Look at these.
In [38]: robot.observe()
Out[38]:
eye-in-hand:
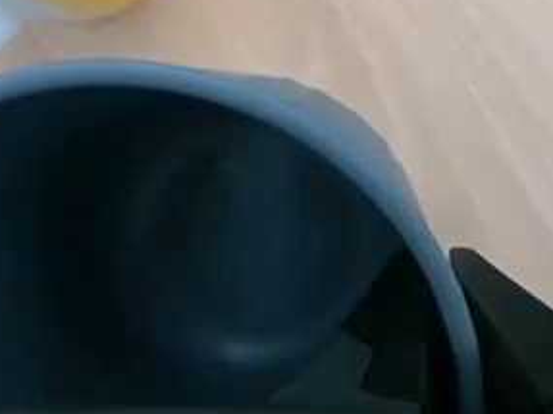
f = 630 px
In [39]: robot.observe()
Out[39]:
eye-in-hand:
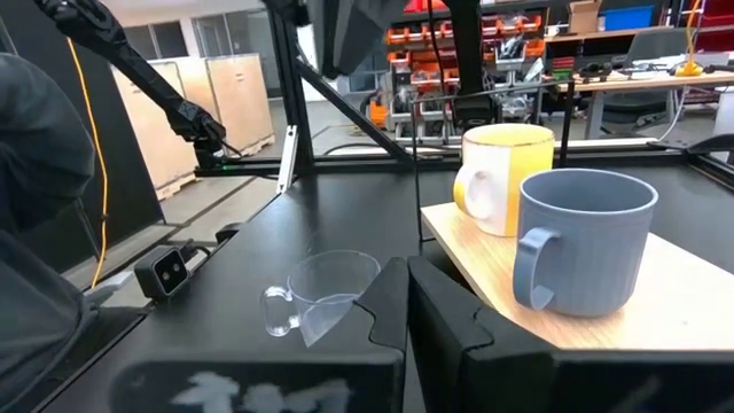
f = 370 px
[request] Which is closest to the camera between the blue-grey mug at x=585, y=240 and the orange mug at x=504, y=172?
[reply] blue-grey mug
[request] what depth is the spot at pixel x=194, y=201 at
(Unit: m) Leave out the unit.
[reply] 3.126
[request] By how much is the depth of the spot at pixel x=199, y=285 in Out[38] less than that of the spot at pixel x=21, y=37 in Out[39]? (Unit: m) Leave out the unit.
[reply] 1.797
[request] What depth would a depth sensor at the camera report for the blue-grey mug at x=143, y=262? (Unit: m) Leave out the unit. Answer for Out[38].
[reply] 0.150
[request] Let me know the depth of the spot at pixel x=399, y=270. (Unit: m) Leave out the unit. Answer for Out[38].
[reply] 0.091
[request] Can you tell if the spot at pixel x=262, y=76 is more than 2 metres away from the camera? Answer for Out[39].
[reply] Yes.
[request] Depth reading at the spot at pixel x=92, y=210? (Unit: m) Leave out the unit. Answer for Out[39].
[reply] 2.256
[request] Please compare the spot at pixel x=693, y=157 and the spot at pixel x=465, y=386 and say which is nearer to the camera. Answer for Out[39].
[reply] spot at pixel x=465, y=386
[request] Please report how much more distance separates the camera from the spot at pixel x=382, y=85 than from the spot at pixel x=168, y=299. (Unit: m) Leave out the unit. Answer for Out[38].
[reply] 0.060
